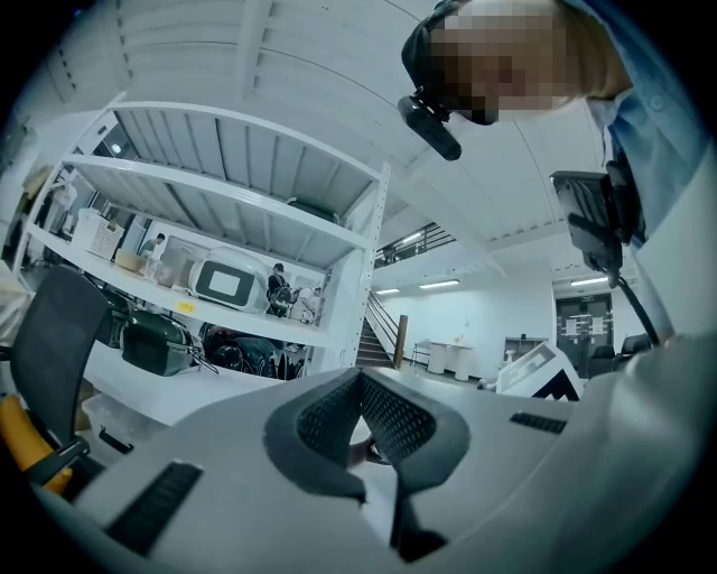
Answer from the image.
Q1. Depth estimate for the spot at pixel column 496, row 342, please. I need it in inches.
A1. 107.4 inches, roughly.

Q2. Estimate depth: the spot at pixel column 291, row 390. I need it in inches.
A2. About 3.0 inches from the camera.

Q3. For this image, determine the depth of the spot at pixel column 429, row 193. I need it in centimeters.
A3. The camera is 179.3 centimeters from the spot at pixel column 429, row 193.

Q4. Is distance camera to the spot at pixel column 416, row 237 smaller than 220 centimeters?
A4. Nope

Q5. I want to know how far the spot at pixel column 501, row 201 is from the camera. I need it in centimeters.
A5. It's 162.9 centimeters away.

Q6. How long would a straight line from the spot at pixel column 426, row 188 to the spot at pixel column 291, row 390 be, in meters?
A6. My estimate is 2.251 meters.

